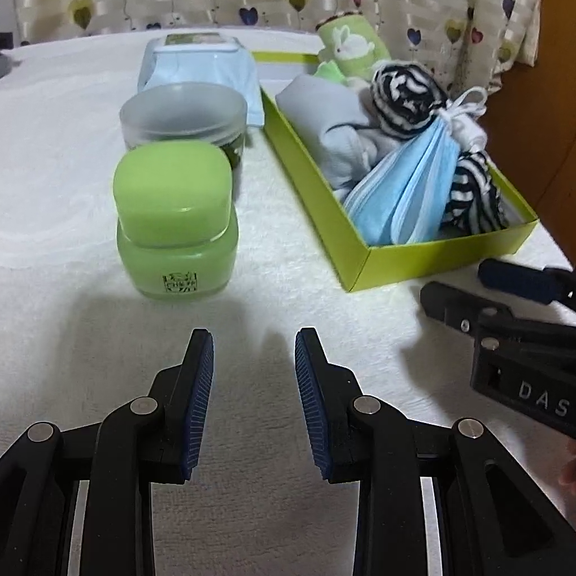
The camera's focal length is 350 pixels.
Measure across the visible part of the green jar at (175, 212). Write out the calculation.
Real size ≈ 6.9 cm
Opposite edges: (170, 140), (182, 298)
Size in pixels = √((182 - 170)² + (298 - 140)²) = 158 px
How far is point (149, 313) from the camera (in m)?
0.154
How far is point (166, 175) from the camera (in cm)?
12.9
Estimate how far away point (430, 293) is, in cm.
15.7
